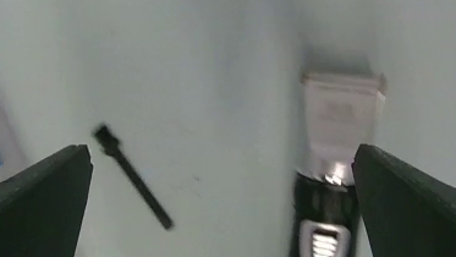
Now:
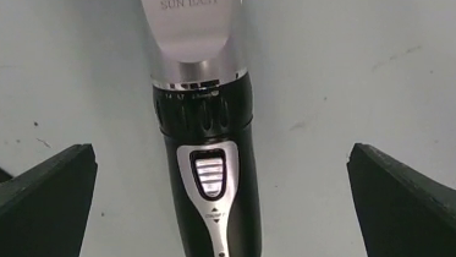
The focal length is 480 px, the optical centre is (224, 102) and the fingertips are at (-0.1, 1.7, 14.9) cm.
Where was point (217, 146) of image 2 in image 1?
[334, 229]
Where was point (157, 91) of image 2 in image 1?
[298, 175]
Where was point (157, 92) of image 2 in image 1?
[298, 176]
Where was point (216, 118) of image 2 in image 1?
[339, 207]
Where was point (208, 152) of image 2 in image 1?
[326, 231]
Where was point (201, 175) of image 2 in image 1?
[315, 247]
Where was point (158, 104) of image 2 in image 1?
[296, 185]
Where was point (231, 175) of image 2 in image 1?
[339, 256]
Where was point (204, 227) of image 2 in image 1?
out of view
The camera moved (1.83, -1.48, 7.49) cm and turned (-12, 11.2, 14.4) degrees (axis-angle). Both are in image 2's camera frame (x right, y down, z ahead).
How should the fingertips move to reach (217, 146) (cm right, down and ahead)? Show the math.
Match in image 1: (334, 229)
Lens distortion: small
With the camera's turn undone = (334, 229) rotated by (12, -11.2, -14.4) degrees = (251, 106)
Parallax in y = 106 - 146 = -40 px
Pixels from centre = 106 - 102 = 4 px
Depth = (focal length × move down - pixels from centre × move ahead) / parallax = (480 × (-1.48) - 4 × 7.49) / (-40) = (-710.4 - 29.96) / (-40) = -740.36 / (-40) = 18.5 cm
Right of the camera = (x - centre x) × depth / focal length = (217 - 224) × 18.5 / 480 = -0.3 cm
Down from the camera = (y - centre y) × depth / focal length = (146 - 102) × 18.5 / 480 = 1.7 cm
From the fingertips = (right, down, depth) - fingertips = (-0.3, 1.7, 18.5) - (-0.1, 1.7, 14.9) = (-0.2, 0.0, 3.6) cm
Between the fingers? no
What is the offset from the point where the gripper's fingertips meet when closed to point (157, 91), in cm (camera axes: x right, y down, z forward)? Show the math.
Match in image 1: (298, 175)
Lens distortion: small
With the camera's turn undone = (298, 175) rotated by (12, -11.2, -14.4) degrees = (207, 66)
Parallax in x = 207 - 157 = 50 px
Pixels from centre = 207 - 224 = -17 px
Depth = (focal length × move right - pixels from centre × move ahead) / parallax = (480 × 1.83 - (-17) × 7.49) / 50 = (878.4 - (-127.33)) / 50 = 1005.73 / 50 = 20.1 cm
Right of the camera = (x - centre x) × depth / focal length = (157 - 224) × 20.1 / 480 = -2.8 cm
Down from the camera = (y - centre y) × depth / focal length = (91 - 102) × 20.1 / 480 = -0.5 cm
From the fingertips = (right, down, depth) - fingertips = (-2.8, -0.5, 20.1) - (-0.1, 1.7, 14.9) = (-2.7, -2.2, 5.2) cm
Between the fingers? no
